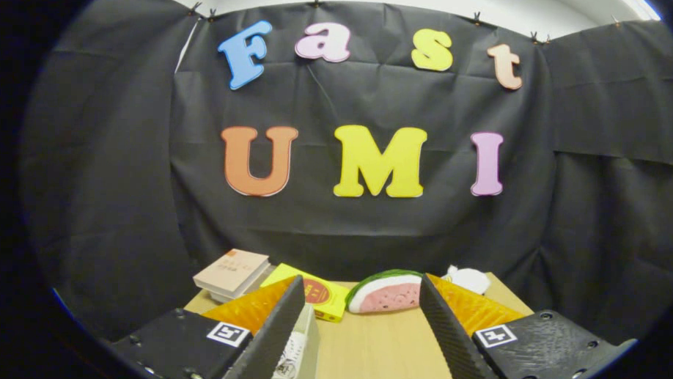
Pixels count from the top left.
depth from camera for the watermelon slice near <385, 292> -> 62.8cm
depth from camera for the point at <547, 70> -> 66.1cm
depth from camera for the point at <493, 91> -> 75.6cm
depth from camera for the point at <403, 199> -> 86.1cm
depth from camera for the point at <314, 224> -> 88.5cm
